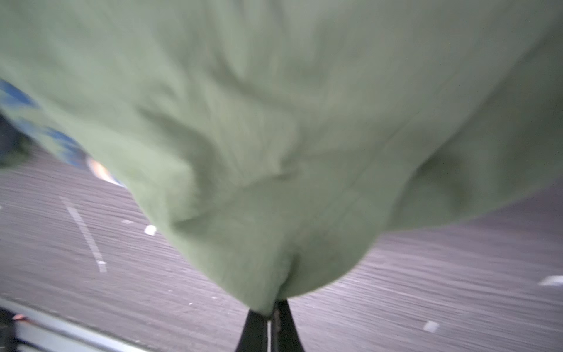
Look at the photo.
**Question:** Estimate depth: pixel [450, 235]. A rough figure will do.
**Answer:** Approximately 14 centimeters

**Question:** Estimate depth: pixel [424, 311]. A rough figure will do.
**Answer:** Approximately 15 centimeters

**Question:** Estimate depth: pixel [41, 202]. A rough figure will do.
**Answer:** Approximately 21 centimeters

**Question:** Estimate depth: pixel [370, 290]. A rough figure will do.
**Answer:** Approximately 15 centimeters

**Question:** Estimate depth: pixel [476, 250]. A rough figure will do.
**Answer:** Approximately 14 centimeters

**Question:** Estimate depth: pixel [92, 221]. A rough figure will do.
**Answer:** Approximately 20 centimeters

**Question:** Distance of pixel [478, 275] from the lens? A rough figure will do.
**Answer:** Approximately 14 centimeters

